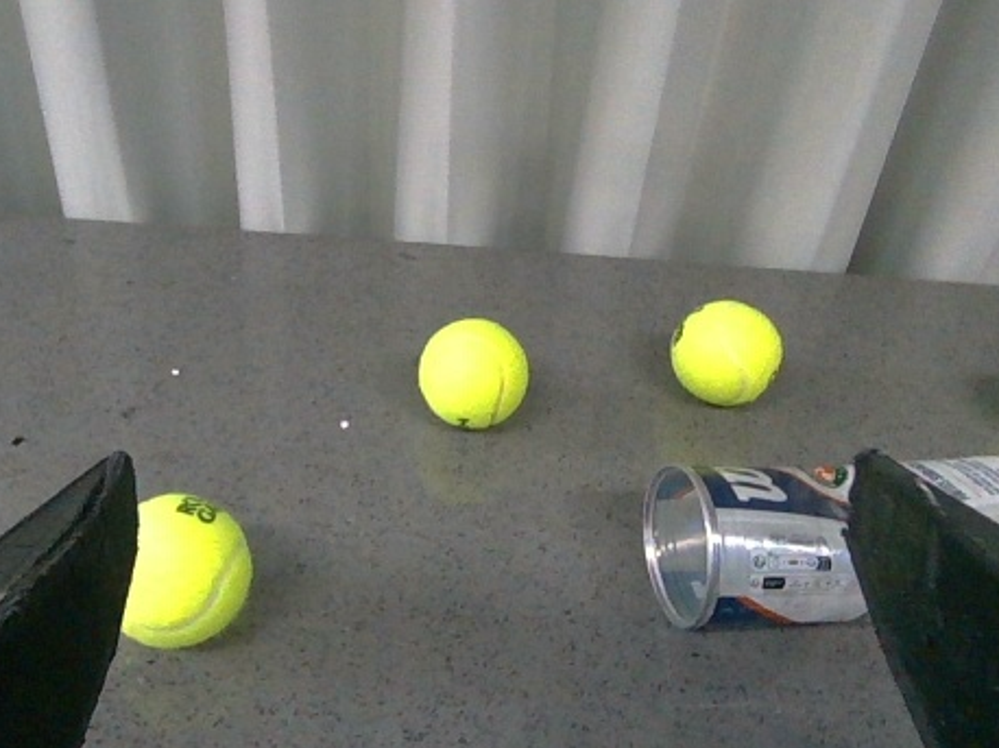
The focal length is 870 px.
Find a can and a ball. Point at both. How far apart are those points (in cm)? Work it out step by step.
Can: at (742, 544), depth ≈ 39.0 cm
Ball: at (190, 587), depth ≈ 36.7 cm
Difference across the image ≈ 24.2 cm
Depth difference = 39.0 − 36.7 = 2.3 cm
Total distance = √(difference across the image² + depth difference²) = √(24.2² + 2.3²) = 24.3 cm
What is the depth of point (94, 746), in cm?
35.2
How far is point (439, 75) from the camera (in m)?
0.669
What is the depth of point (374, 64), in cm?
68.2
